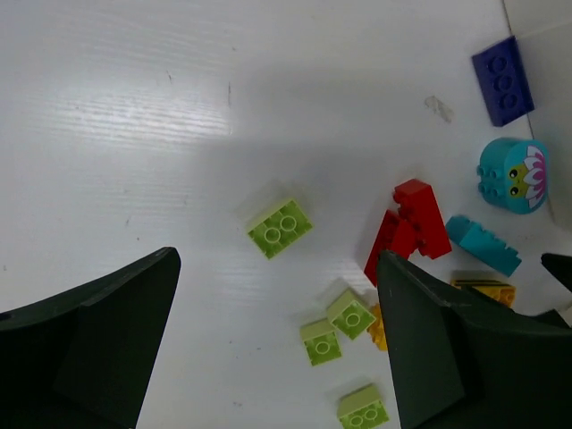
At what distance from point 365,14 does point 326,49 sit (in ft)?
0.127

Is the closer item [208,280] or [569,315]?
[208,280]

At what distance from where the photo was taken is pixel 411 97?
288 mm

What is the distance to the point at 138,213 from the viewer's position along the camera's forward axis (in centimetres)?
28.8

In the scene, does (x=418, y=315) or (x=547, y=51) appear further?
(x=547, y=51)

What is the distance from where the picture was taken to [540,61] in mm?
264

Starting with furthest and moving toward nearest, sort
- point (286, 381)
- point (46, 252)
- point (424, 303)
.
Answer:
point (286, 381), point (46, 252), point (424, 303)

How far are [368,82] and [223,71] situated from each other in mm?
115

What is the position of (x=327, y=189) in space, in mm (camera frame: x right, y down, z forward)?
(36, -24, 301)

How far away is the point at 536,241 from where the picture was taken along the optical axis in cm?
34.0

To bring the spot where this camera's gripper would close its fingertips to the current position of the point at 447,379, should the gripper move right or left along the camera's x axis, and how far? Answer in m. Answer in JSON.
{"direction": "right", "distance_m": 0.042}

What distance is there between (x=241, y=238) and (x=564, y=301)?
34.3 cm

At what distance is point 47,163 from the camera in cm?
26.9

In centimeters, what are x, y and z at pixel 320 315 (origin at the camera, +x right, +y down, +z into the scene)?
(3.3, 9.4, 33.5)

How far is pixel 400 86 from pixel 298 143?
0.312ft

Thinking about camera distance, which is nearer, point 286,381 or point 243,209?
point 243,209

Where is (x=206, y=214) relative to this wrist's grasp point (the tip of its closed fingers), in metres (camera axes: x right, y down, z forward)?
(-0.060, -0.019, 0.146)

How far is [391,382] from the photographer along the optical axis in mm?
367

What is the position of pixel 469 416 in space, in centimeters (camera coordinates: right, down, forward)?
(3.8, 4.1, 7.2)

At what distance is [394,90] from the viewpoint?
28.5cm

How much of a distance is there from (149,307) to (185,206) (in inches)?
7.02

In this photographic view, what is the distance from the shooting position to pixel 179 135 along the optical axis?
275 millimetres

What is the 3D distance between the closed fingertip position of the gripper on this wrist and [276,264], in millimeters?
167

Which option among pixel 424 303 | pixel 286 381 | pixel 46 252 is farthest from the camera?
pixel 286 381

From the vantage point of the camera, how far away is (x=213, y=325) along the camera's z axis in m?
0.324

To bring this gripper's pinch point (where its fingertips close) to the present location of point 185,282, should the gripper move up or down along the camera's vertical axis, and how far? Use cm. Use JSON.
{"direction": "down", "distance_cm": 4.1}

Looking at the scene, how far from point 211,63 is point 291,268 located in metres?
0.182
